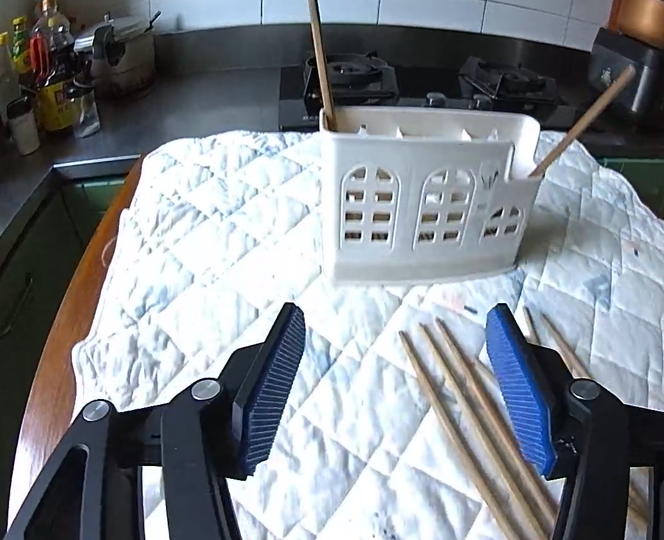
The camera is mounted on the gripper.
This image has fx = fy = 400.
Depth to point column 608, row 316, please. No need to be exact. Reply in plain English. Answer: It's roughly 312 mm from the lens.
What's the front-to-back distance from point column 582, row 393 to point column 166, row 335, relative to the camera? No need to be exact. Reply in plain English. Answer: Close to 244 mm.
how far between point column 568, row 110 and point column 323, row 149
No need to be exact. Reply in plain English. Answer: It comes to 846 mm.
Depth estimate for point column 532, row 199, please. No need to be exact. Reply in plain English. Answer: Roughly 312 mm from the viewpoint.
Now determine: point column 323, row 149 or point column 174, row 116, which is farther from the camera? Reply in plain English. Answer: That would be point column 174, row 116.
Please report the distance between the lens and point column 568, row 110. No need to be exact. Reply in plain English. Answer: Maybe 801 mm.
Can you estimate how far point column 166, row 335 is from point column 582, row 393? No need to be exact. Reply in plain English. Answer: About 311 mm.
Estimate how far point column 174, row 116 lies from point column 532, row 199 in the physical scene. No need to be exact. Reply in plain English. Answer: Straight line: 681 mm.
